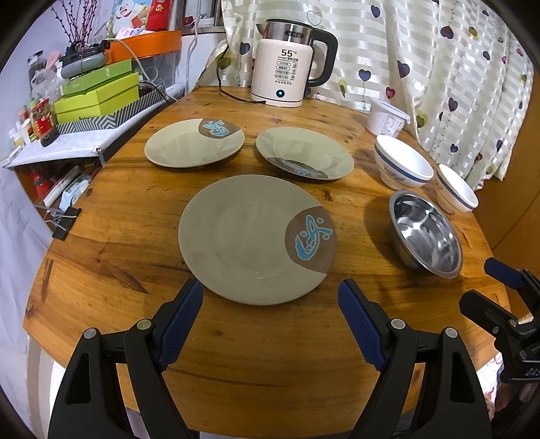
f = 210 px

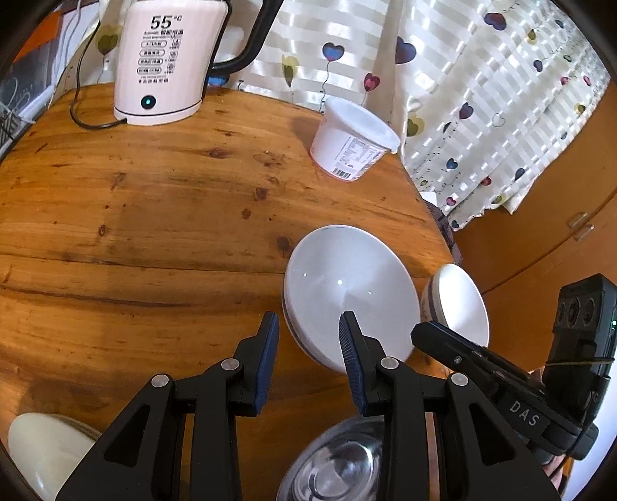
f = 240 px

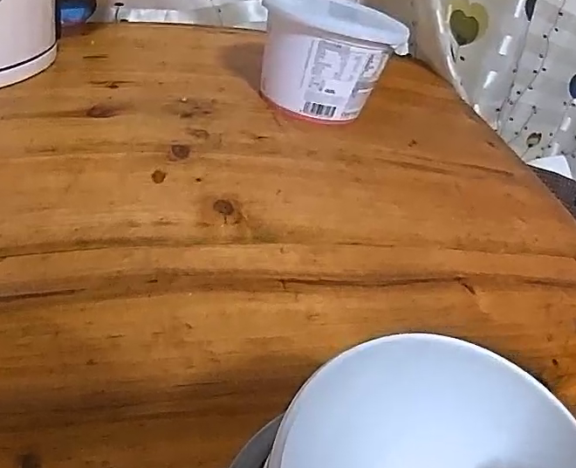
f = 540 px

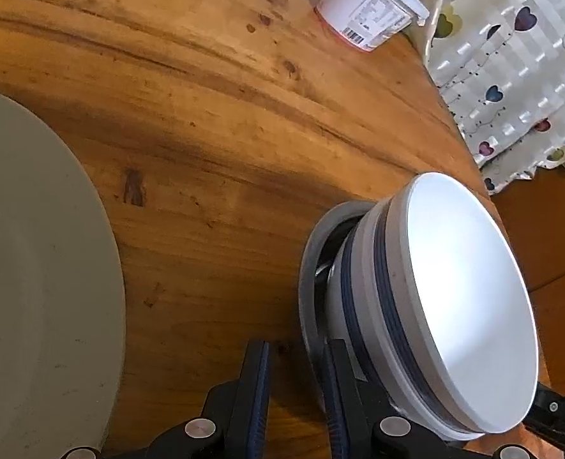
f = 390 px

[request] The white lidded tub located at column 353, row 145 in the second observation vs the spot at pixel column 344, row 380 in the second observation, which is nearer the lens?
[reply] The spot at pixel column 344, row 380 in the second observation is closer to the camera.
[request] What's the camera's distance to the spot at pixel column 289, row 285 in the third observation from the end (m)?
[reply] Roughly 0.135m.
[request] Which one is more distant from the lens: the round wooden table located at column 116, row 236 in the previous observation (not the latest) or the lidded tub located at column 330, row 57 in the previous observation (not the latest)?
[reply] That's the lidded tub.
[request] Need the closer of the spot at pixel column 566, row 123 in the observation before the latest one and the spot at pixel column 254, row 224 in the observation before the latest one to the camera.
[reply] It's the spot at pixel column 254, row 224 in the observation before the latest one.
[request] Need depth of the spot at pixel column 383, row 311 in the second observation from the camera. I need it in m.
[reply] Estimated at 0.179m.
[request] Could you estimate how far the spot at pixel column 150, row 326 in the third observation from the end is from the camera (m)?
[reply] Close to 0.138m.
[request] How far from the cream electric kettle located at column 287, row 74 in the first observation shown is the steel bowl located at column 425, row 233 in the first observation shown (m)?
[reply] Best guess: 0.440m.
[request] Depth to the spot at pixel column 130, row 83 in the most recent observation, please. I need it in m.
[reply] Somewhere near 0.188m.
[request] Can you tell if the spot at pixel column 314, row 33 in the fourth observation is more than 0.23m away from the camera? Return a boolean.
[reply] True
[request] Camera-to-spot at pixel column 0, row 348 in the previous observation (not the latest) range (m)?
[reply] 0.205m.
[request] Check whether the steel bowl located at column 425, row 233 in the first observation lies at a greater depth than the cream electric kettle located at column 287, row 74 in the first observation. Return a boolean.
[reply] False
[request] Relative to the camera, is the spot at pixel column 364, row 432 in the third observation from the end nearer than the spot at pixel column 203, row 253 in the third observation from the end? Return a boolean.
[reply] True
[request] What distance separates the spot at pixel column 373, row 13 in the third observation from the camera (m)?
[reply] Its depth is about 0.440m.
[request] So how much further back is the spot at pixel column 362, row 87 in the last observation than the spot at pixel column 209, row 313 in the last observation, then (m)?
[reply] About 0.208m.
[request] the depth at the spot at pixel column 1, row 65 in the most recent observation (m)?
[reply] About 0.144m.
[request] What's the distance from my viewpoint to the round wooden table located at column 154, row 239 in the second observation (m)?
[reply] The round wooden table located at column 154, row 239 in the second observation sits about 0.169m away.
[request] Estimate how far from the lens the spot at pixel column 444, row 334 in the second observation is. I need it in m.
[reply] Roughly 0.129m.
